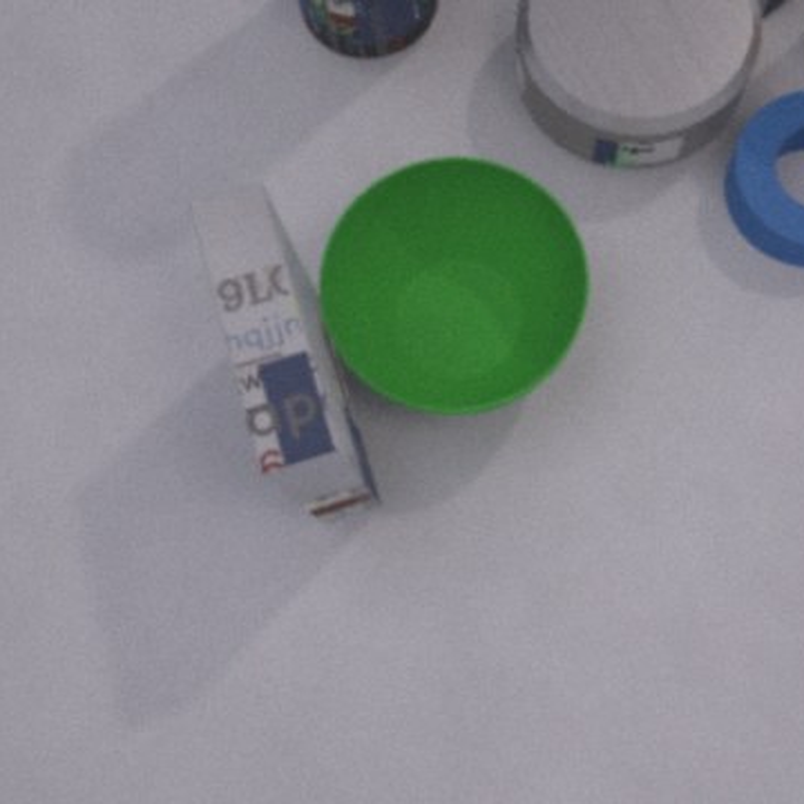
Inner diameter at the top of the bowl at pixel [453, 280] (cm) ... 8.4
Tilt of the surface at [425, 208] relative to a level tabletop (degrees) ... 60
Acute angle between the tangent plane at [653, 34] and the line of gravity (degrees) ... 90
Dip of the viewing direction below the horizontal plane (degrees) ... 75
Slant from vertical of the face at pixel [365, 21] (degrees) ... 0
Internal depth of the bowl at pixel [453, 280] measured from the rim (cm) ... 3.7
